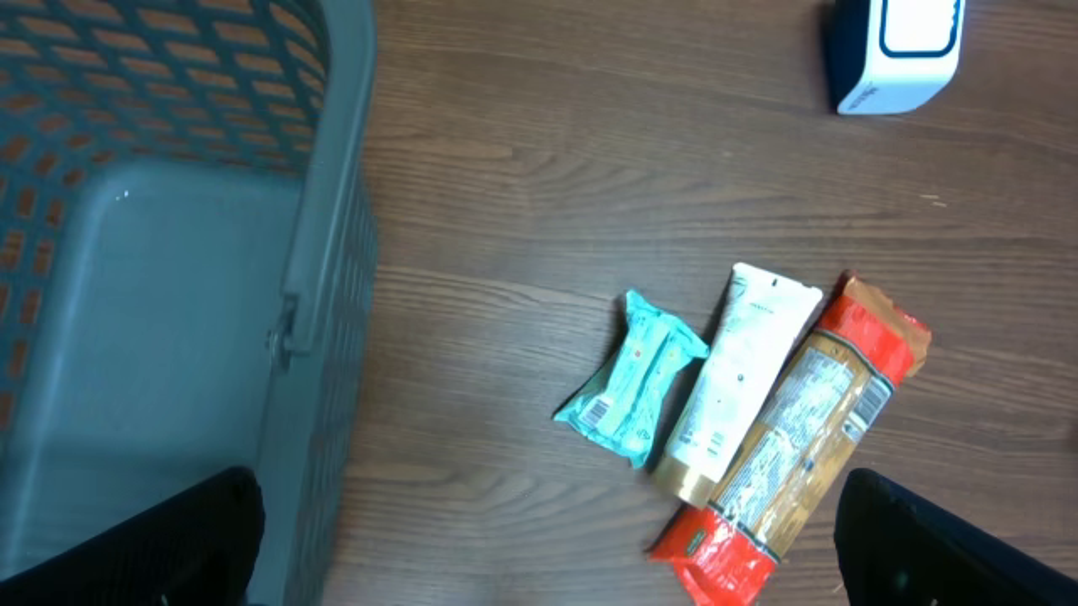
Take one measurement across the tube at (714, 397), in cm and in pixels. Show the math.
Actual size ≈ 20.5 cm
Endpoints: (665, 488), (780, 277)
Size in the image = √((780 - 665)² + (488 - 277)²) = 240 px
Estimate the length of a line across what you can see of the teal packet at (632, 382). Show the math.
Actual size ≈ 12.2 cm
Endpoints: (597, 443), (672, 315)
Size in the image = √((672 - 597)² + (443 - 315)²) = 148 px
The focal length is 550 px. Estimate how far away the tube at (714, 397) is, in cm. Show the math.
Depth = focal length · actual size / size in the image = 550 · 20.5 / 240 = 47.0 cm
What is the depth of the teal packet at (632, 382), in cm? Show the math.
Depth = focal length · actual size / size in the image = 550 · 12.2 / 148 = 45.3 cm
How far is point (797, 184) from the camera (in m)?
0.516
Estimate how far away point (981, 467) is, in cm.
49.6
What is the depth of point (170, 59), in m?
0.293
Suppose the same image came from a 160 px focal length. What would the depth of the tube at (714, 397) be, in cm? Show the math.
Depth = focal length · actual size / size in the image = 160 · 20.5 / 240 = 13.7 cm
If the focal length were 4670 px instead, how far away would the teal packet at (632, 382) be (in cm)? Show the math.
Depth = focal length · actual size / size in the image = 4670 · 12.2 / 148 = 385.0 cm
